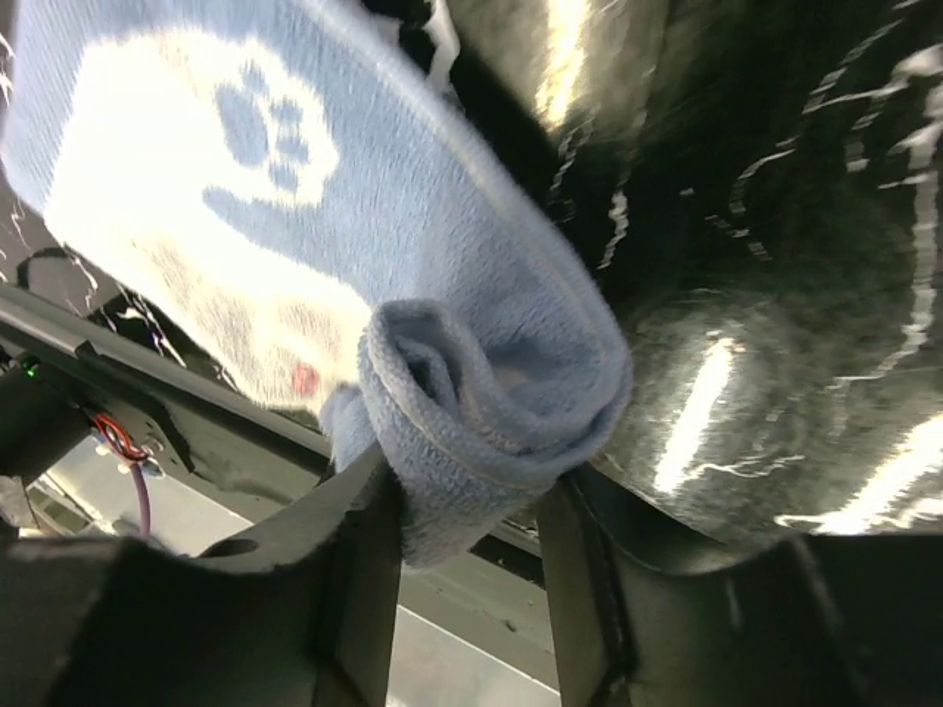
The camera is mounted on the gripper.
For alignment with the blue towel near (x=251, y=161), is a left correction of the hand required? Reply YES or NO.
YES
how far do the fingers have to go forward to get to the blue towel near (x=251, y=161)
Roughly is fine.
5 cm
